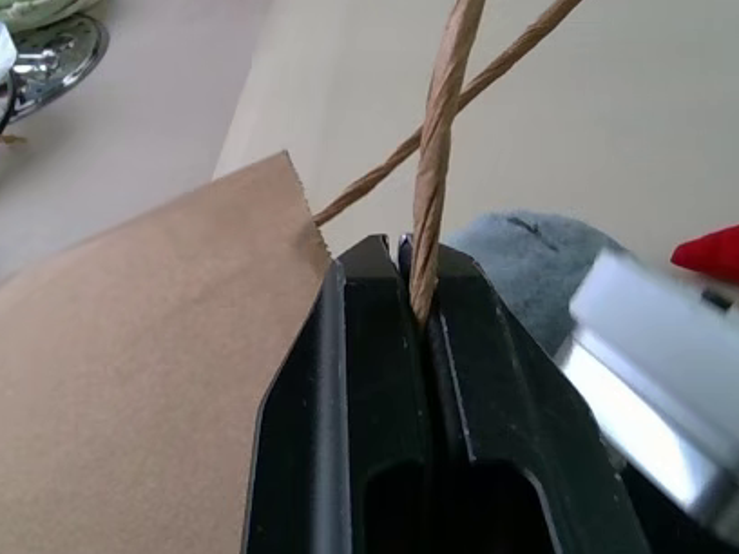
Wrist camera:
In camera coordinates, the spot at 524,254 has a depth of 226 mm.
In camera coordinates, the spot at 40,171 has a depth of 429 mm.
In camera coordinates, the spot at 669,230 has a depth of 309 mm.
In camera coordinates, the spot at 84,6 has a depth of 604 mm.
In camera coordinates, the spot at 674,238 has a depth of 306 mm.
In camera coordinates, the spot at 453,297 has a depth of 74 mm.
